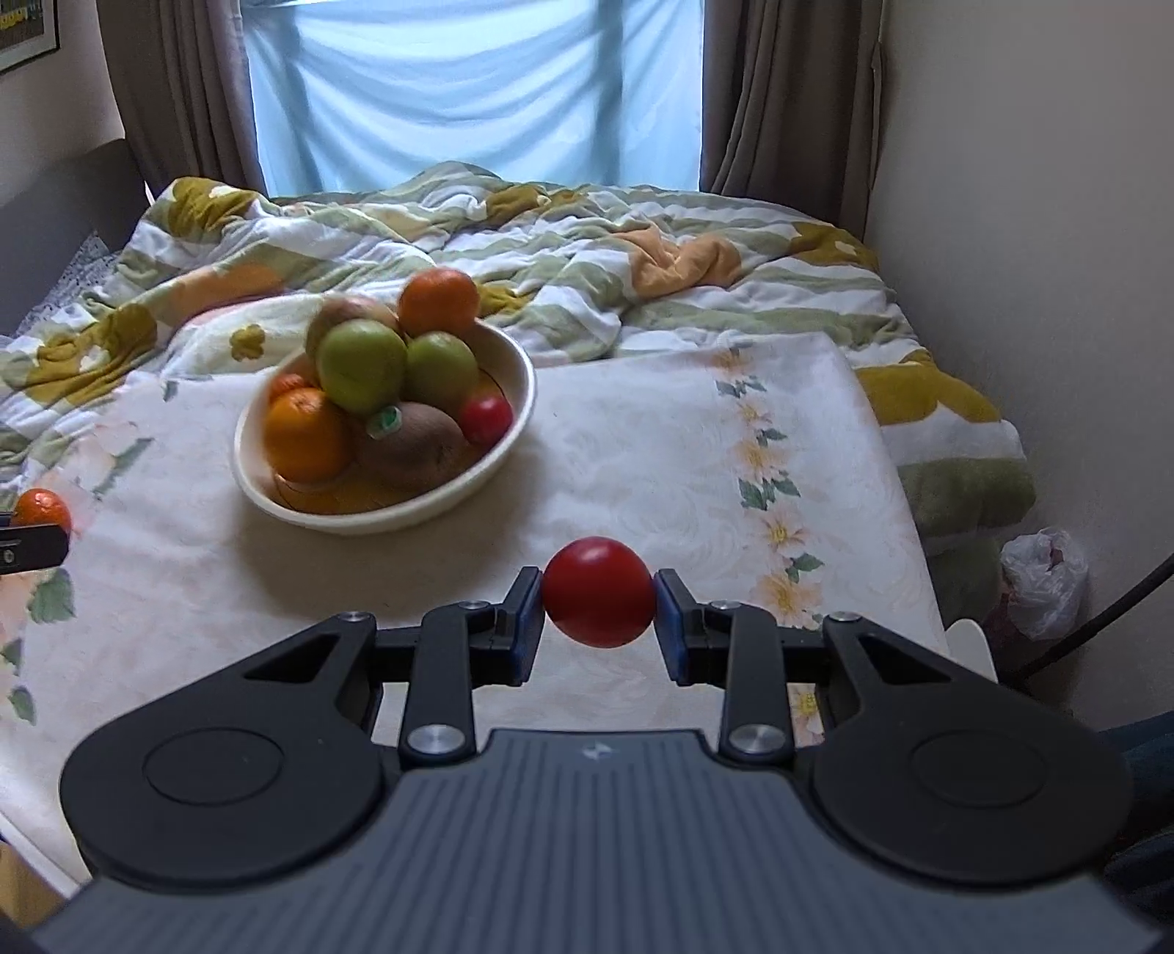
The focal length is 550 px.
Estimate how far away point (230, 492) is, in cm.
29.7
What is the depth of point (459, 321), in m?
0.336
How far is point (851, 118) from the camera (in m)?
1.051
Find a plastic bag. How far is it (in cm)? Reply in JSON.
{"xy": [1045, 568], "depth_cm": 52.7}
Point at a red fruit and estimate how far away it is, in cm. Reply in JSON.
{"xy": [596, 588], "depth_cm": 12.5}
